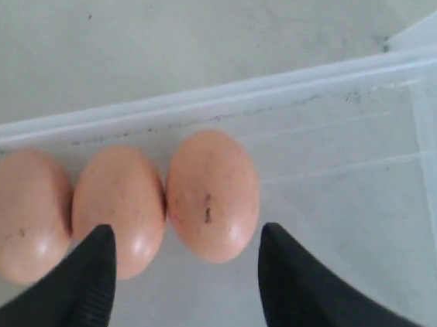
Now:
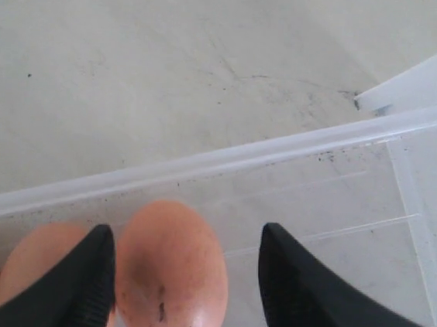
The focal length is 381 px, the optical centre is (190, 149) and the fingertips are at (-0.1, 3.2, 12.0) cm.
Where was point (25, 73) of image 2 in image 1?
[86, 14]
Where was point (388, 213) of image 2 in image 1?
[404, 149]
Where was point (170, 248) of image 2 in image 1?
[214, 165]
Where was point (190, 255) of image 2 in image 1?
[231, 173]
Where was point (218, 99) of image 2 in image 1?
[258, 42]
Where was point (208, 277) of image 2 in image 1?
[245, 192]
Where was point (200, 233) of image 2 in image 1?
[239, 157]
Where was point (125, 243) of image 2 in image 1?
[177, 159]
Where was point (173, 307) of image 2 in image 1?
[217, 212]
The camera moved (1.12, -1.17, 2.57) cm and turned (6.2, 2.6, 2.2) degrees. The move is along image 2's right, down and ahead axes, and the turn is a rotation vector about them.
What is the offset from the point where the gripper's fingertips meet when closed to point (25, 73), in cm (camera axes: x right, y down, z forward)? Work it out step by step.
Same point in image 1: (86, 14)
Lens distortion: small
Without the rotation = (86, 14) rotated by (-6.2, -2.6, -2.2) degrees = (66, 62)
Disparity in x = 66 - 25 = 41 px
Pixels from centre = 66 - 190 = -124 px
Depth = (focal length * move right - pixels from centre * move ahead) / disparity = (381 * 1.12 - (-124) * 2.57) / 41 = (426.72 - (-318.68)) / 41 = 745.4 / 41 = 18.2 cm
Right of the camera = (x - centre x) * depth / focal length = (25 - 190) * 18.2 / 381 = -7.9 cm
Down from the camera = (y - centre y) * depth / focal length = (73 - 149) * 18.2 / 381 = -3.6 cm
Offset = (right, down, depth) - fingertips = (-7.9, -3.6, 18.2) - (-0.1, 3.2, 12.0) = (-7.8, -6.8, 6.2) cm
If I closed now, would that point be between the fingertips? no
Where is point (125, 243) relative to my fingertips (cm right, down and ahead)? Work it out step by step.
Same point in image 1: (177, 159)
Lens distortion: small
Without the rotation = (177, 159) rotated by (-6.2, -2.6, -2.2) degrees = (161, 201)
Disparity in y = 201 - 243 = -42 px
Pixels from centre = 201 - 149 = 52 px
Depth = (focal length * move down - pixels from centre * move ahead) / disparity = (381 * (-1.17) - 52 * 2.57) / (-42) = (-445.77 - 133.64) / (-42) = -579.41 / (-42) = 13.8 cm
Right of the camera = (x - centre x) * depth / focal length = (125 - 190) * 13.8 / 381 = -2.4 cm
Down from the camera = (y - centre y) * depth / focal length = (243 - 149) * 13.8 / 381 = 3.4 cm
Offset = (right, down, depth) - fingertips = (-2.4, 3.4, 13.8) - (-0.1, 3.2, 12.0) = (-2.3, 0.2, 1.8) cm
If I closed now, would that point be between the fingertips? no
